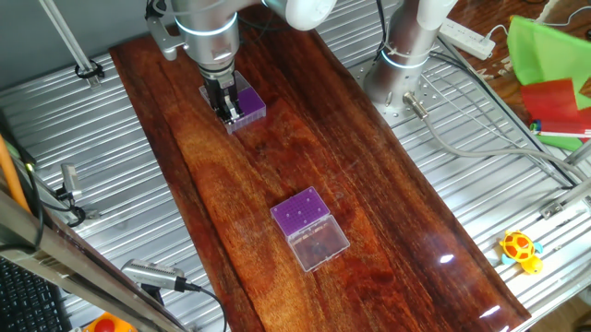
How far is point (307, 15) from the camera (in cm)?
62.7
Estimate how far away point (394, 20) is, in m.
1.000
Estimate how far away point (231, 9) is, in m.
0.671
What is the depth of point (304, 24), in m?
0.643
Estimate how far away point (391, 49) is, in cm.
105.6
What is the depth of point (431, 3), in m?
0.881
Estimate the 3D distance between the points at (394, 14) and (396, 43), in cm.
6.8
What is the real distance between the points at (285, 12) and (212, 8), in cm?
11.0
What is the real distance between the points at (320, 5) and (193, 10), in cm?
19.0
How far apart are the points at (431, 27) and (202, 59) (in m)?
0.540
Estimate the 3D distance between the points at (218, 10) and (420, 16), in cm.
48.8
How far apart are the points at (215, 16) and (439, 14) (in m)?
0.526
